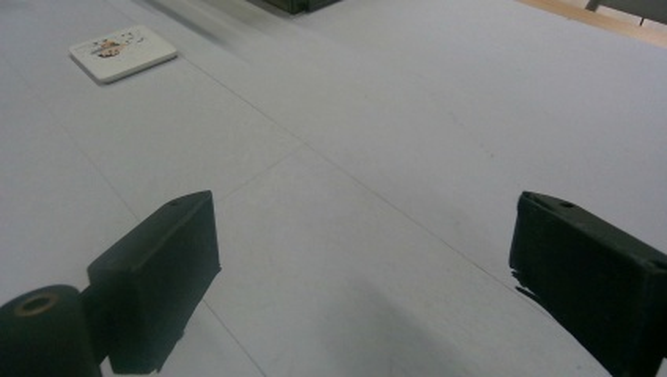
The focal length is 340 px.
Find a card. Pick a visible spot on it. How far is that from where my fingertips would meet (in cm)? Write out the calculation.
Where the fingertips would meet: at (360, 208), depth: about 11.2 cm
Card: at (123, 52), depth: about 24.4 cm
Ahead = object depth - fingertip depth = 24.4 - 11.2 = 13.2 cm
Right of the fingertips: about -15.9 cm
Down from the fingertips: about -10.4 cm
Distance = sqrt(ahead^2 + right^2 + down^2) = sqrt(13.2^2 + (-15.9)^2 + (-10.4)^2) = 23.1 cm
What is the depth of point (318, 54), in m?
0.262
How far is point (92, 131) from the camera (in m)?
0.198
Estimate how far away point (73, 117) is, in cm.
20.6
